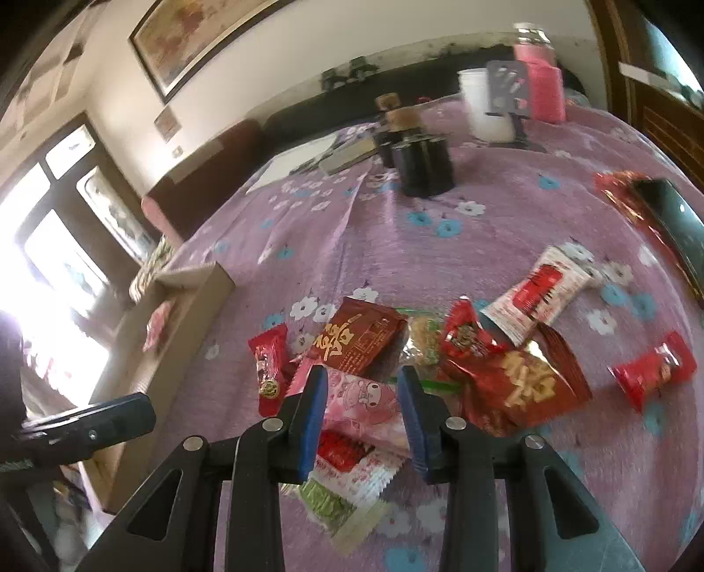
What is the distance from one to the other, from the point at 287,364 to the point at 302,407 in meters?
0.091

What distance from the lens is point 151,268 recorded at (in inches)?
73.23

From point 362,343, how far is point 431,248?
10.0 centimetres

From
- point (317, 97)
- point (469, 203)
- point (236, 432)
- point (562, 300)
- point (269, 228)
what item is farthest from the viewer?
point (317, 97)

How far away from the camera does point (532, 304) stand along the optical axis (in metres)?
0.133

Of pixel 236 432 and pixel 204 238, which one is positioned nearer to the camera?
pixel 236 432

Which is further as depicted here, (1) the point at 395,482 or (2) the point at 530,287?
(2) the point at 530,287

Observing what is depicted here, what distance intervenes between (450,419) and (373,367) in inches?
2.93

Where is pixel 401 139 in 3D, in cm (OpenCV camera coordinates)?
(4.3, -16.4, 23.5)

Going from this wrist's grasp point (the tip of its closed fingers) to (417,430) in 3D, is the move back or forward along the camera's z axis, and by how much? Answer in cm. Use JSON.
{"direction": "back", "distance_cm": 4.9}

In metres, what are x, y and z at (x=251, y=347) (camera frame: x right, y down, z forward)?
(-0.082, 0.034, 0.193)

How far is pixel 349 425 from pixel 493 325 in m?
0.099

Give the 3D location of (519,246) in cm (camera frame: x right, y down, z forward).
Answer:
(11.9, -4.2, 17.3)

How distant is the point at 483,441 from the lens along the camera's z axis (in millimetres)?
67

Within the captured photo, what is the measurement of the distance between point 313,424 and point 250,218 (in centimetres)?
41.0

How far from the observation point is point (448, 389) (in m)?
0.128

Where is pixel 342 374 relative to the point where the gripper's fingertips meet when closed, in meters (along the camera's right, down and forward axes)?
(-0.009, 0.001, 0.008)

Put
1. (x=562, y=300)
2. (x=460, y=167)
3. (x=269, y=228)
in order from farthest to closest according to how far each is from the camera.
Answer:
(x=269, y=228), (x=460, y=167), (x=562, y=300)

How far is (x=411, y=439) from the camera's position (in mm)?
82

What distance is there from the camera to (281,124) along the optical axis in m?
1.379

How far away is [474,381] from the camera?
11.4 cm

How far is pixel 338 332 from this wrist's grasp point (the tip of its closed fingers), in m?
0.041

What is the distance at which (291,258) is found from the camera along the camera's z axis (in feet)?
0.895

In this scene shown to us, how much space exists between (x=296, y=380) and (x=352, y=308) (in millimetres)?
59

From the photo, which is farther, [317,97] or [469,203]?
[317,97]

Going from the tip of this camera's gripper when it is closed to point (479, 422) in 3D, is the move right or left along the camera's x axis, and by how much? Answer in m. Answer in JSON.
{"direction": "right", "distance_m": 0.053}

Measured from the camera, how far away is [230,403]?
0.184 m
